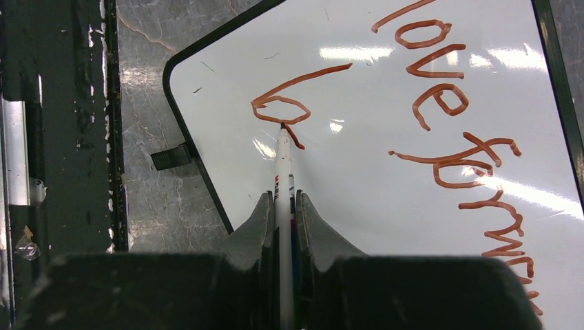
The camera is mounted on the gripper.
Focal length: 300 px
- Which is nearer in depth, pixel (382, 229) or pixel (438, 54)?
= pixel (438, 54)
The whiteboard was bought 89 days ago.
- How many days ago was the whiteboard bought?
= The whiteboard was bought 89 days ago.
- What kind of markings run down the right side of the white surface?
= Orange-brown handwritten strokes
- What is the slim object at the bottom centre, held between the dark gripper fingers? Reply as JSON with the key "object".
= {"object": "white marker"}
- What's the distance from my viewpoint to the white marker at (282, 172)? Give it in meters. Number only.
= 0.151
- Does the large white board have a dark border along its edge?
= Yes, the board has a dark border.
